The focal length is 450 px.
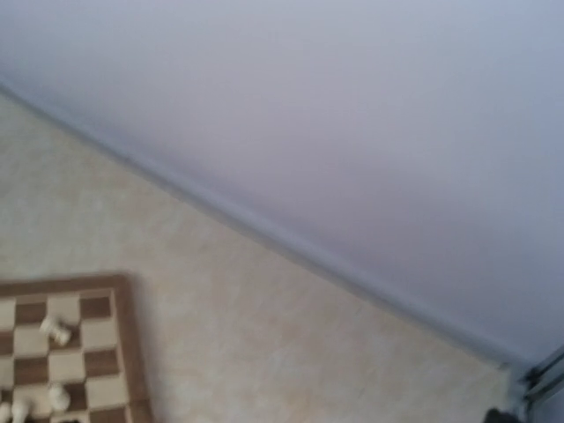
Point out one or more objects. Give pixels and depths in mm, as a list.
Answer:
- board (124, 352): 386 mm

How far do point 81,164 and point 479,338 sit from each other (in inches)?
22.67

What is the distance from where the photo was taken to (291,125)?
499 mm

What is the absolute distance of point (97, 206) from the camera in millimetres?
535

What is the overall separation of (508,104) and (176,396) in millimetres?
406

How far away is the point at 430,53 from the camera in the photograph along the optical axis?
38.9 cm

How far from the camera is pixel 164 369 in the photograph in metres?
0.406

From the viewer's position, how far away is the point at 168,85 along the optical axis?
1.786 ft

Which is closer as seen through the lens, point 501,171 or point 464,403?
point 501,171

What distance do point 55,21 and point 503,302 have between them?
69.9cm

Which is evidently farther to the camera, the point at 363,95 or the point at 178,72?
the point at 178,72

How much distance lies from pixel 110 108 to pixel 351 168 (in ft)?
1.168

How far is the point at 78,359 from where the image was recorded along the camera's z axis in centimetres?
36.8

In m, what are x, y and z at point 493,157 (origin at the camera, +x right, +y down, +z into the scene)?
(0.211, -0.053, 0.414)

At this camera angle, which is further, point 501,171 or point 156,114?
point 156,114

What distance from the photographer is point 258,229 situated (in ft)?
1.917

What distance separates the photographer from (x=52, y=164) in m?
0.570

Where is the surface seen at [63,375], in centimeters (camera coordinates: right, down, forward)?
(-18.4, 14.1, 35.2)
